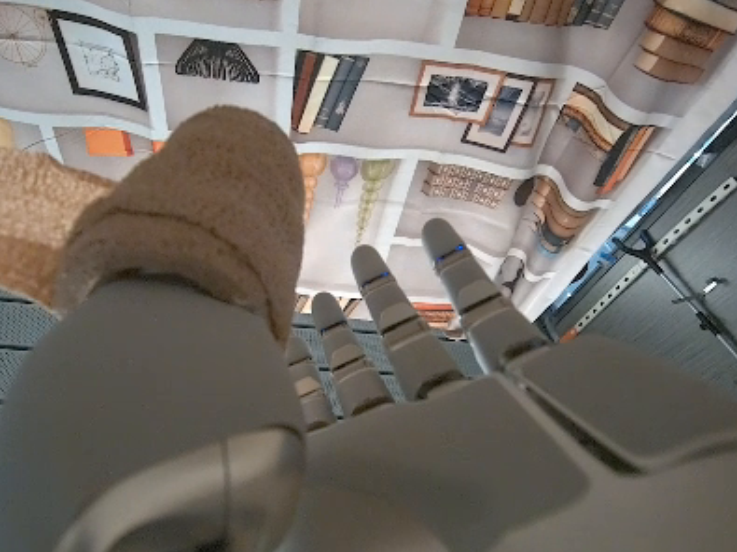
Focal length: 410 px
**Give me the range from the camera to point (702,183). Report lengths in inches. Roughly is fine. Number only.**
64

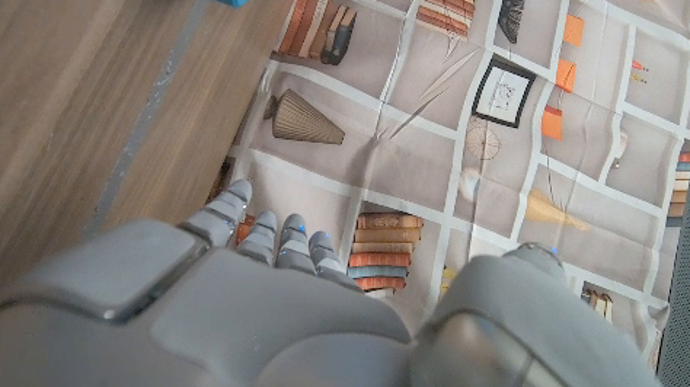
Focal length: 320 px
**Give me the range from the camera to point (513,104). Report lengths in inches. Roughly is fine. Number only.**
25

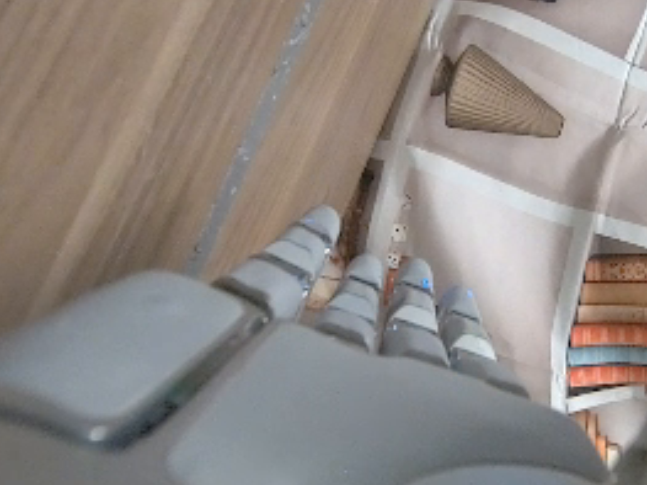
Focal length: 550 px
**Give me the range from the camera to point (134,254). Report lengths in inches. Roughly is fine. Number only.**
9

